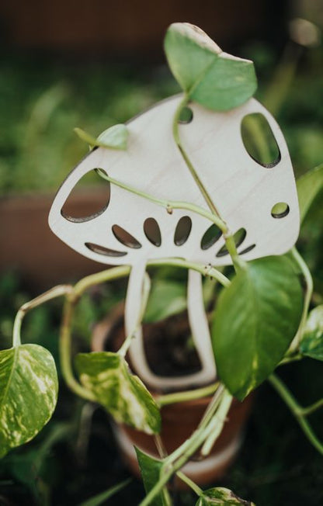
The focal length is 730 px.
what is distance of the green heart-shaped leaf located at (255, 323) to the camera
It's roughly 0.32 m from the lens.
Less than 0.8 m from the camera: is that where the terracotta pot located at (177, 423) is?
yes
